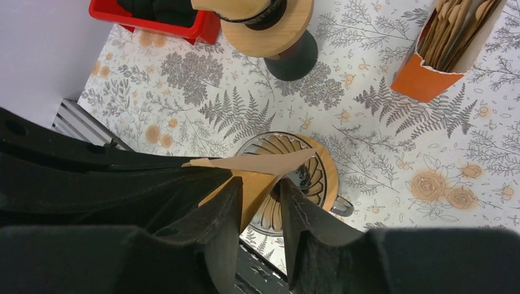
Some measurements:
The side of the gripper that the red bin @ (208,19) is on is the left.
In the pointing direction, the distance still to close between the jaws and the red bin is 39.2cm.
